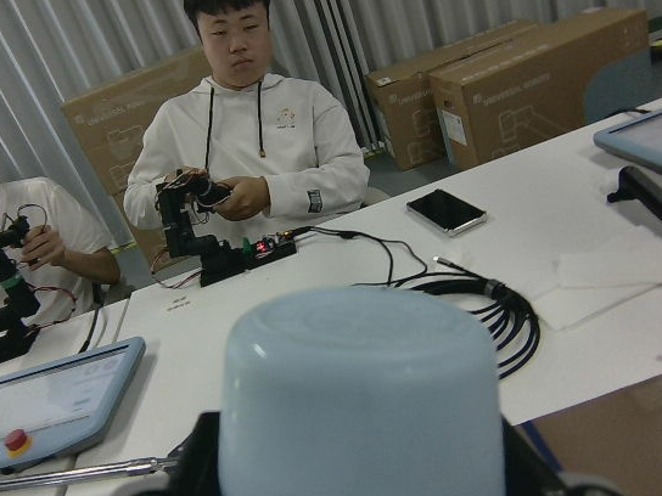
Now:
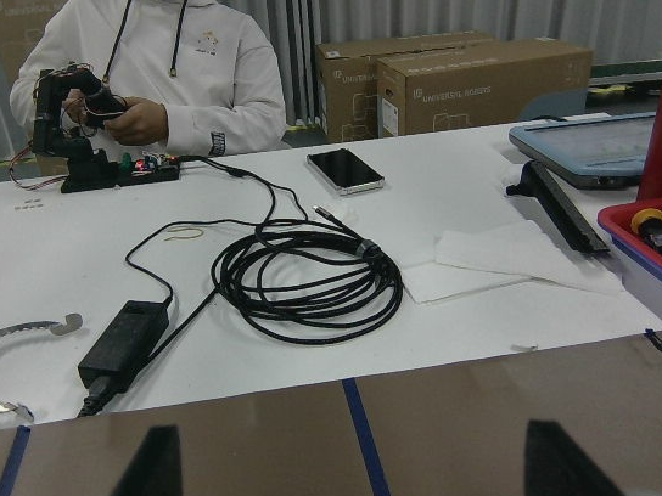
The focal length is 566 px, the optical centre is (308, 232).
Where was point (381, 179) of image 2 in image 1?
[483, 213]
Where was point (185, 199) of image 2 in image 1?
[312, 271]
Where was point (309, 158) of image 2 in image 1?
[408, 206]
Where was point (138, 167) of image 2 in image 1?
[259, 249]
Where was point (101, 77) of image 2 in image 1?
[205, 173]
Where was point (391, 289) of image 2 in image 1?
[528, 323]
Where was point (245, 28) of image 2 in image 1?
[314, 95]
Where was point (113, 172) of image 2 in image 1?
[239, 257]
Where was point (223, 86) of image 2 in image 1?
[306, 152]
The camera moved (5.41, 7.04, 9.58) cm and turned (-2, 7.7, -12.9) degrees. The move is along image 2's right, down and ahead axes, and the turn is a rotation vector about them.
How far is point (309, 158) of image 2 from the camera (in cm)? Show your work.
In image 1: (408, 206)
Lens distortion: small
Without the rotation = (408, 206) rotated by (2, -7.7, 12.9) degrees = (337, 201)
Disparity in y = 201 - 158 = 43 px
Pixels from centre = 201 - 232 = -31 px
Depth = (focal length * move down - pixels from centre * move ahead) / disparity = (566 * 7.04 - (-31) * 9.58) / 43 = (3984.64 - (-296.98)) / 43 = 4281.62 / 43 = 99.6 cm
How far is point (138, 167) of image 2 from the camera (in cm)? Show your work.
In image 1: (259, 249)
Lens distortion: small
Without the rotation = (259, 249) rotated by (2, -7.7, 12.9) degrees = (181, 209)
Disparity in x = 181 - 138 = 43 px
Pixels from centre = 181 - 308 = -127 px
Depth = (focal length * move right - pixels from centre * move ahead) / disparity = (566 * 5.41 - (-127) * 9.58) / 43 = (3062.06 - (-1216.66)) / 43 = 4278.72 / 43 = 99.5 cm
